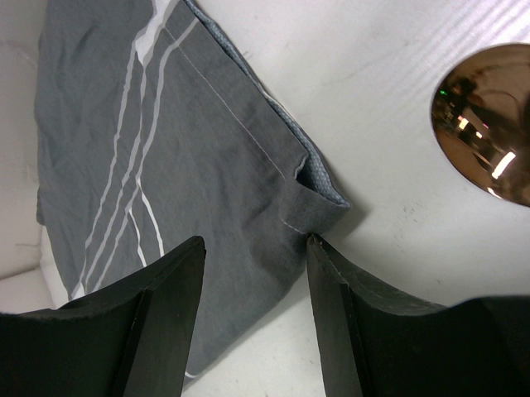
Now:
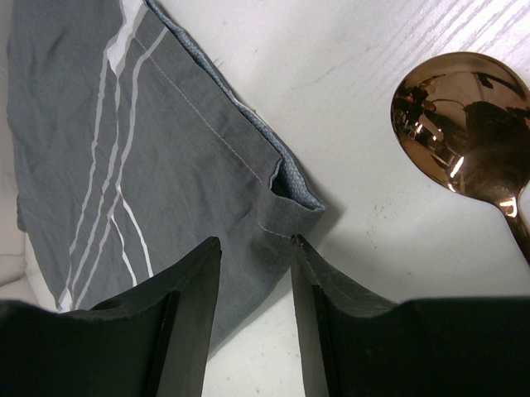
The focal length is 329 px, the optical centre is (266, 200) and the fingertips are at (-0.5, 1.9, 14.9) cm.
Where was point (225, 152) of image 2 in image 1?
[249, 144]
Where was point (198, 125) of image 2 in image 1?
[223, 115]
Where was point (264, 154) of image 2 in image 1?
[290, 148]
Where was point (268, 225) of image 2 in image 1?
[288, 218]
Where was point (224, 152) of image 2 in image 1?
[248, 144]
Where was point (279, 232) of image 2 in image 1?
[299, 228]
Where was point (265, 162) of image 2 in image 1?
[290, 157]
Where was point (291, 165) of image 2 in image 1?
[316, 162]
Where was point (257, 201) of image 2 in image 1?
[279, 195]
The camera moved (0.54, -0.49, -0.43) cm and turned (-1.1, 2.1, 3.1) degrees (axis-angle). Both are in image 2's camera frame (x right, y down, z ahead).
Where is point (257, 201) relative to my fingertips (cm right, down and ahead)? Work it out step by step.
Match in image 1: (279, 195)
Lens distortion: small, but the parallax is too slight for a reliable depth
Depth by eye ≈ 17.8 cm
Right of the camera = (x − centre x) × depth / focal length = (257 − 266) × 17.8 / 329 = -0.5 cm
Down from the camera = (y − centre y) × depth / focal length = (201 − 200) × 17.8 / 329 = 0.1 cm
From the fingertips = (right, down, depth) − fingertips = (-0.5, 0.1, 17.8) − (-0.5, 1.9, 14.9) = (0.0, -1.8, 2.9) cm
Would the fingertips close on that exact spot? no
